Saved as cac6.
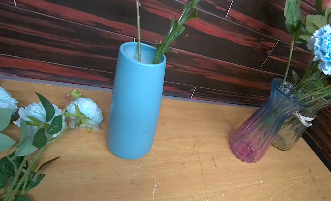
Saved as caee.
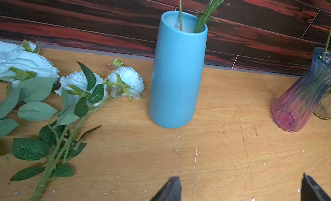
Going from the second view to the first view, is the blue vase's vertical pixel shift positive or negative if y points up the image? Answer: Negative.
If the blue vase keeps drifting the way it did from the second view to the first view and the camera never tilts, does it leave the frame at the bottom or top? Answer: Bottom.
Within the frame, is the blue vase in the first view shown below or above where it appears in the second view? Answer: Below.
